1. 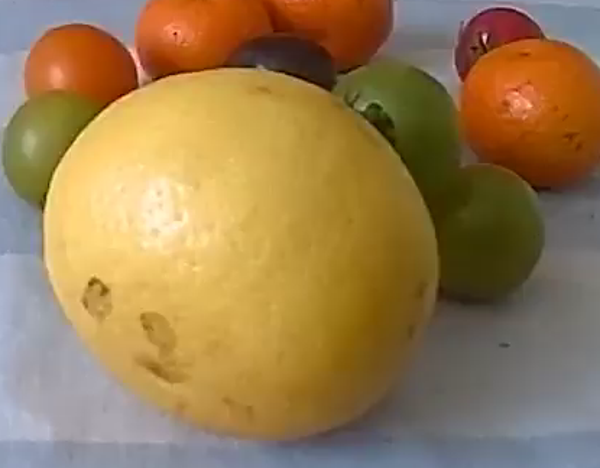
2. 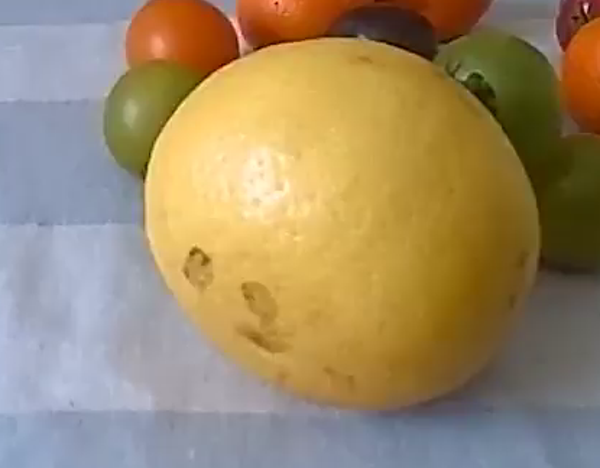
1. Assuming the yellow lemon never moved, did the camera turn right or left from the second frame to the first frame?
right
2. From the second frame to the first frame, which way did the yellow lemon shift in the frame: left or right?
left
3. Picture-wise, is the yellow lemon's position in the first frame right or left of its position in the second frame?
left
